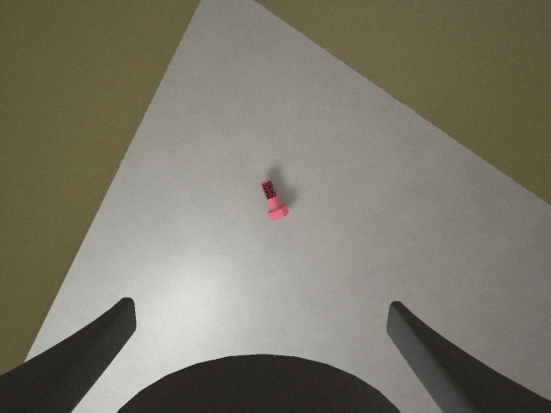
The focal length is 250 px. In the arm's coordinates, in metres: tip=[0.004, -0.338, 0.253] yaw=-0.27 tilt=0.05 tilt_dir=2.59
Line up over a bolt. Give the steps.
Bolt: pixel (274, 201)
Going straight down, the gripper lands at: (275, 204)
Error right in the image: about -0.002 m
Error up in the image: about 0.004 m
Image right, in the arm's axes = (cos(yaw), sin(yaw)) = (cos(-0.27), sin(-0.27)) = (0.964, -0.267)
Image up, in the arm's axes = (-sin(yaw), cos(yaw)) = (0.267, 0.964)
Move = error right * image right + error up * image up = -0.002 * (0.964, -0.267) + 0.004 * (0.267, 0.964) = (-0.001, 0.004) m
New position = tip + move = (0.004, -0.338) + (-0.001, 0.004) = (0.003, -0.334) m
Length of the move = sqrt((-0.001)^2 + 0.004^2) = 0.004 m
Lined up to begin with (within 0.02 m)? 0.004 < 0.02, so yes
